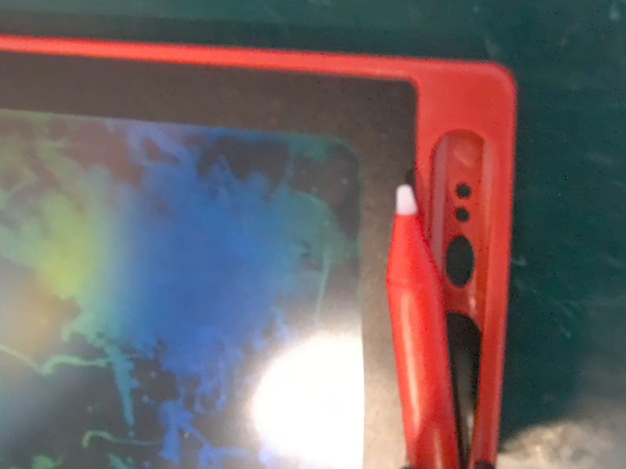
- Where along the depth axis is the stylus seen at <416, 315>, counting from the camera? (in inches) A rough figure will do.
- 3 in or so.
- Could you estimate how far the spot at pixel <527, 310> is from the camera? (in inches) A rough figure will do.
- 3 in.
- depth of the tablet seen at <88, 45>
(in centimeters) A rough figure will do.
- 10 cm or so.
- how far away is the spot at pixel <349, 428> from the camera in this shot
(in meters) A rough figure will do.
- The camera is 0.11 m from the spot at pixel <349, 428>.
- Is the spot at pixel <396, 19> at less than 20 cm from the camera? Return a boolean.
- true
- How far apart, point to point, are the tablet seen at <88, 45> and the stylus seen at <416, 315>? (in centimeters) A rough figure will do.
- I get 7 cm.
